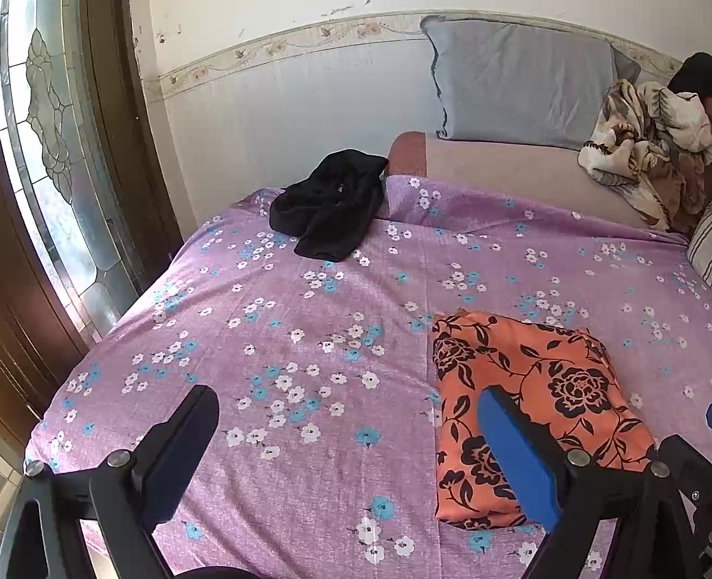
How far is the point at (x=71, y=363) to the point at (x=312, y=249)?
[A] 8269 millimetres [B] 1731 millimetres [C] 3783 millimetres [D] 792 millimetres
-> [D]
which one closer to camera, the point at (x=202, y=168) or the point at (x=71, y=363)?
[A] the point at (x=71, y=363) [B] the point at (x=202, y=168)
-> [A]
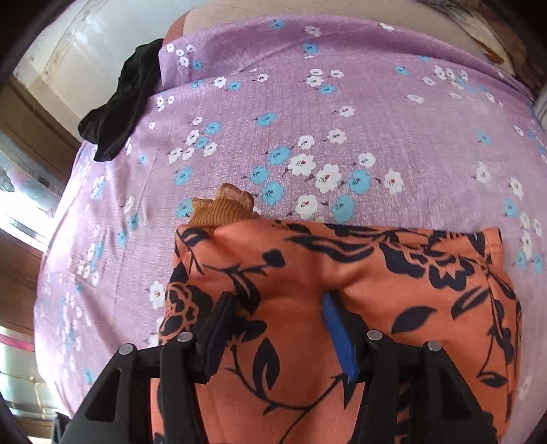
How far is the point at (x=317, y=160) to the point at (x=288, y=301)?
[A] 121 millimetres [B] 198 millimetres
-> [A]
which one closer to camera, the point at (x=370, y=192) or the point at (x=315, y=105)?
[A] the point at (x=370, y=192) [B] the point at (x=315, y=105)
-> [A]
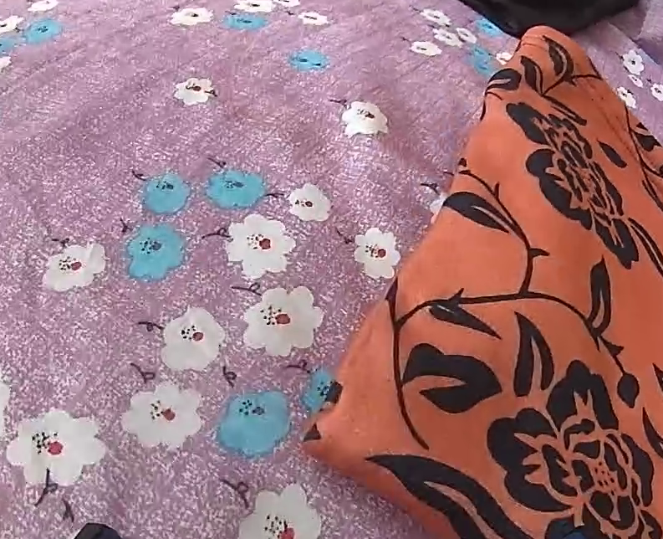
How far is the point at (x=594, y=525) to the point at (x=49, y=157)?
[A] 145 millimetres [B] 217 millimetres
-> [B]
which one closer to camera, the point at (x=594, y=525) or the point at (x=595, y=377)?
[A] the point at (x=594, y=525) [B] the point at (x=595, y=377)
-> [A]
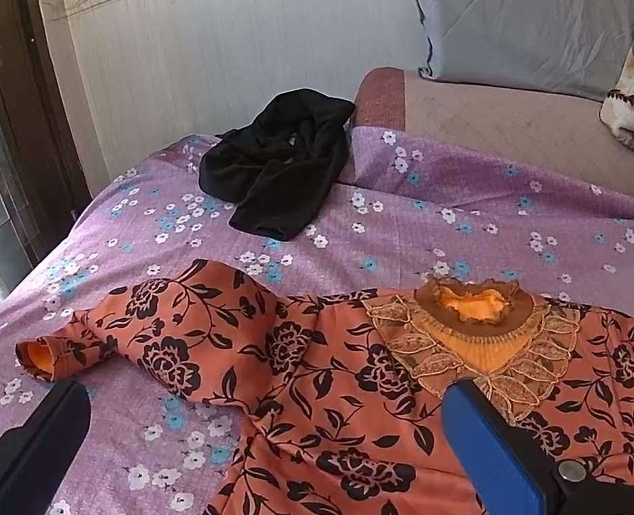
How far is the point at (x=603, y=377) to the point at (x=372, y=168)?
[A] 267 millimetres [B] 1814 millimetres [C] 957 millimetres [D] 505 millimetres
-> [D]
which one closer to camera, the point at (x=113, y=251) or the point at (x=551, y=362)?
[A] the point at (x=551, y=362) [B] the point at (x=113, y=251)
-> [A]
